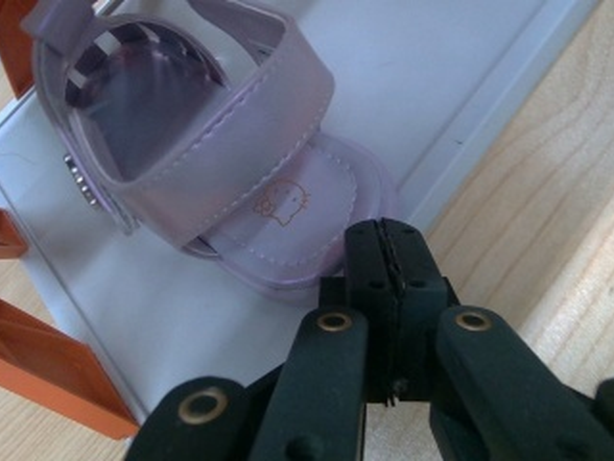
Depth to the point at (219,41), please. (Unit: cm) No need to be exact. About 20 cm from the camera.
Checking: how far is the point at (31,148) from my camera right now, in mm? It's 234 mm away.
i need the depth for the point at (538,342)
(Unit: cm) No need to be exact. Looks like 10 cm.
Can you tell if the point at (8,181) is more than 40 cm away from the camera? No.
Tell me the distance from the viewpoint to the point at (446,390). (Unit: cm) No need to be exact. Estimated at 7 cm.
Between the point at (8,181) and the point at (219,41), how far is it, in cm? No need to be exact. ~14 cm
